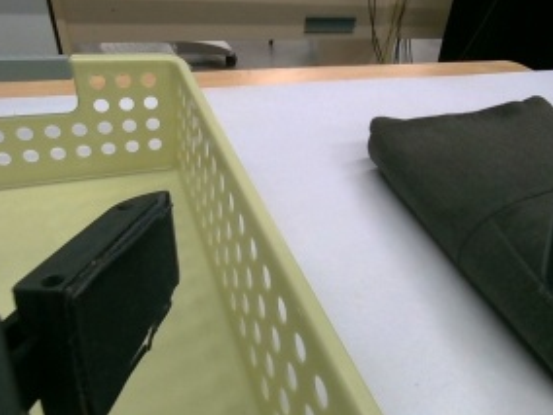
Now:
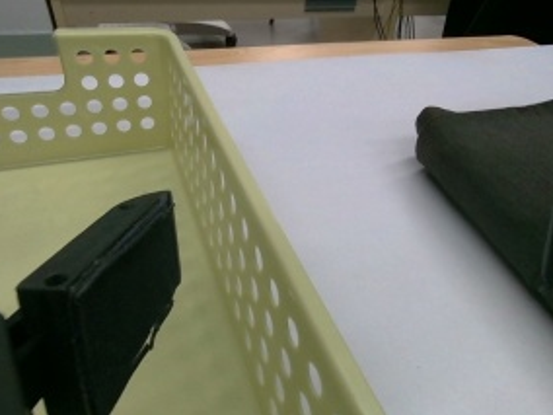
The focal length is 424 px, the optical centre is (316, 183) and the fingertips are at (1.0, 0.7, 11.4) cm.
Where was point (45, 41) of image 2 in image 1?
[59, 65]
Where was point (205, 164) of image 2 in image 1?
[213, 185]
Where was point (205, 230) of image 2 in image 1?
[210, 248]
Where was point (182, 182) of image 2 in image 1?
[188, 201]
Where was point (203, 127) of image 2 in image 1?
[212, 148]
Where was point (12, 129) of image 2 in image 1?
[25, 149]
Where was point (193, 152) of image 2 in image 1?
[201, 173]
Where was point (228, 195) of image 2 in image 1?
[236, 215]
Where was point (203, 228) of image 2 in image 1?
[208, 246]
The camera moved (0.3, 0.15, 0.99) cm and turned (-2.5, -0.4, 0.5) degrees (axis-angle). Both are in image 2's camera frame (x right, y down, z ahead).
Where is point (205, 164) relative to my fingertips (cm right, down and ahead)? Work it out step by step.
Match in image 1: (213, 185)
Lens distortion: small
Without the rotation = (213, 185) rotated by (2.5, 0.4, -0.5) degrees = (216, 167)
Shift in x = 216 − 205 = 11 px
Pixels from centre = 216 − 316 = -100 px
Depth = (focal length × move right − pixels from centre × move ahead) ÷ shift = (424 × 0.3 − (-100) × 0.99) ÷ 11 = (127.2 − (-99)) ÷ 11 = 226.2 ÷ 11 = 20.6 cm
Right of the camera = (x − centre x) × depth ÷ focal length = (205 − 316) × 20.6 ÷ 424 = -5.4 cm
Down from the camera = (y − centre y) × depth ÷ focal length = (164 − 183) × 20.6 ÷ 424 = -0.9 cm
From the fingertips = (right, down, depth) − fingertips = (-5.4, -0.9, 20.6) − (1.0, 0.7, 11.4) = (-6.4, -1.6, 9.2) cm
Is that point where the fingertips would close? no
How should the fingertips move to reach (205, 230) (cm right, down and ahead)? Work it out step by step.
Match in image 1: (210, 248)
Lens distortion: small
Without the rotation = (210, 248) rotated by (2.5, 0.4, -0.5) degrees = (214, 230)
Shift in x = 214 − 205 = 9 px, too small to triangulate
Depth by eye ≈ 22.4 cm
Right of the camera = (x − centre x) × depth ÷ focal length = (205 − 316) × 22.4 ÷ 424 = -5.9 cm
Down from the camera = (y − centre y) × depth ÷ focal length = (230 − 183) × 22.4 ÷ 424 = 2.5 cm
From the fingertips = (right, down, depth) − fingertips = (-5.9, 2.5, 22.4) − (1.0, 0.7, 11.4) = (-6.9, 1.8, 11.0) cm
Is that point where the fingertips would close? no
